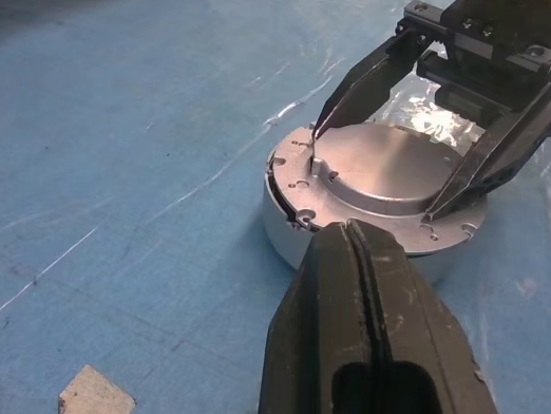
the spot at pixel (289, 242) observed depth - 17.0 cm.
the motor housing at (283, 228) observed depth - 16.9 cm.
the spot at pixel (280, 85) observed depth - 31.7 cm.
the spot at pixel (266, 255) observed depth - 19.3 cm.
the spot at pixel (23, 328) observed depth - 16.3 cm.
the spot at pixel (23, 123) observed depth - 26.6 cm.
